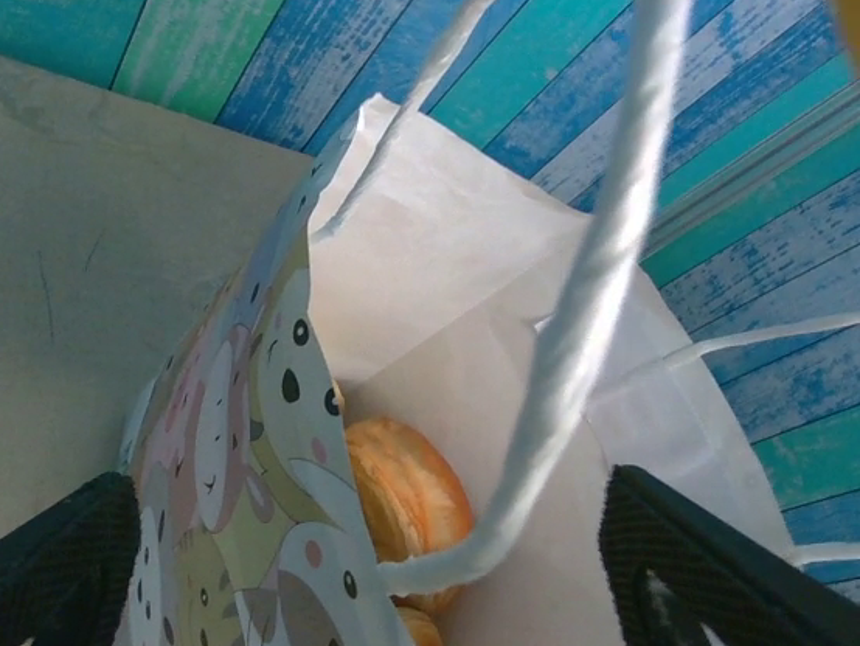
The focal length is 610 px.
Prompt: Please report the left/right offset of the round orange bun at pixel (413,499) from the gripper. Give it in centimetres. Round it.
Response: right: 2 cm

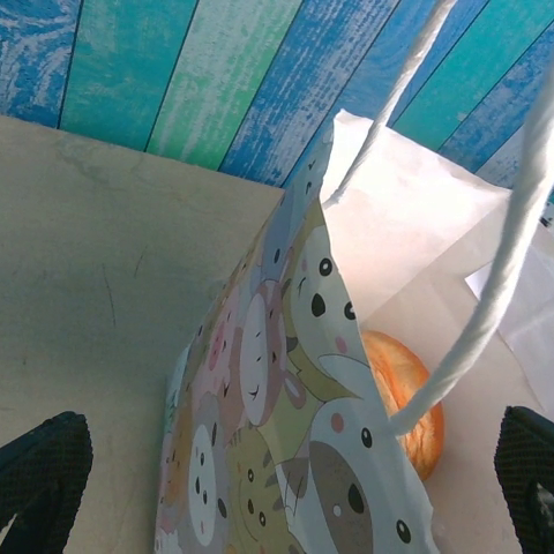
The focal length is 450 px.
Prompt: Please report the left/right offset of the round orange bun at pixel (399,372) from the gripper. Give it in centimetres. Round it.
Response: right: 6 cm

